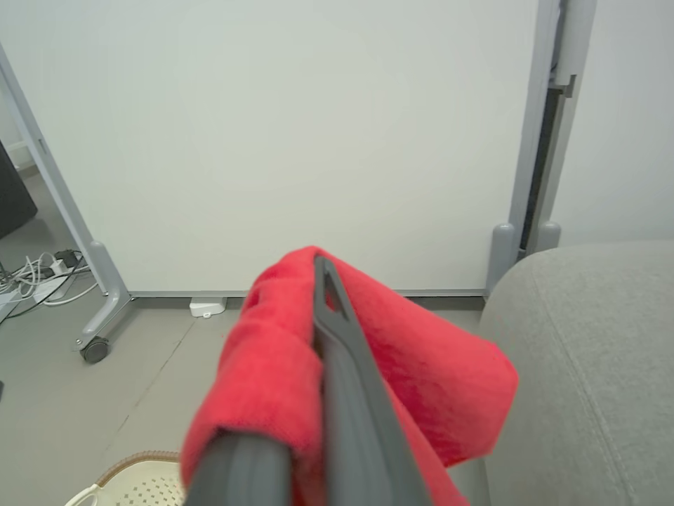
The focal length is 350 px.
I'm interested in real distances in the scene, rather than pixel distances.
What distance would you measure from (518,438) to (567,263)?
20.0 cm

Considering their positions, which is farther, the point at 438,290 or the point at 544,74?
the point at 438,290

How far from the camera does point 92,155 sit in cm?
69.9

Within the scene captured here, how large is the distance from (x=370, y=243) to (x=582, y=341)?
472 mm

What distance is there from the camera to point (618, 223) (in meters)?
0.67

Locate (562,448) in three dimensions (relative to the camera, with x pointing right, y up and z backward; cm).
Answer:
(17.0, -14.7, -26.5)

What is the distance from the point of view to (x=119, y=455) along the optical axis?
596 millimetres

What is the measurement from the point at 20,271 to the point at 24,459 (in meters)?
0.90

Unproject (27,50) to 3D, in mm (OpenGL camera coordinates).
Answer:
(-598, 392, -591)

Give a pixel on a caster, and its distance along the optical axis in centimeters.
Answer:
[94, 349], 79.1 centimeters

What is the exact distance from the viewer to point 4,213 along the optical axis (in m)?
1.60

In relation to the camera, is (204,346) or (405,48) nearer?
(405,48)

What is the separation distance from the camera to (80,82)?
616 mm

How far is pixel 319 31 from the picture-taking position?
1.774ft

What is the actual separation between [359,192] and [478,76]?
0.907 ft

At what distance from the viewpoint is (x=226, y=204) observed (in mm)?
731

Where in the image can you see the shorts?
[264, 365]

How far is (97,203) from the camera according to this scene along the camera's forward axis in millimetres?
766

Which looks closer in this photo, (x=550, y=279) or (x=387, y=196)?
(x=550, y=279)
